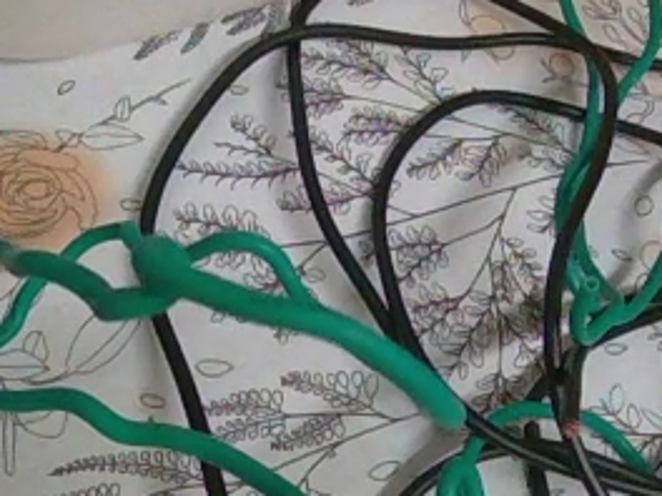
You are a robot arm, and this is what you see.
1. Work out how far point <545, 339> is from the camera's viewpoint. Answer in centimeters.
around 17.3 centimeters
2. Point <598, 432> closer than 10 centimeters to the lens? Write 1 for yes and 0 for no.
0
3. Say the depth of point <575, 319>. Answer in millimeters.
around 197 millimeters
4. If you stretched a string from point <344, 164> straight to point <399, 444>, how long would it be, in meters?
around 0.062 meters
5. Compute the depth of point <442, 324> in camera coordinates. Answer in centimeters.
around 20.0 centimeters
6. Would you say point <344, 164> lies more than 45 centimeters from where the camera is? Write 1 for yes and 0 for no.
0
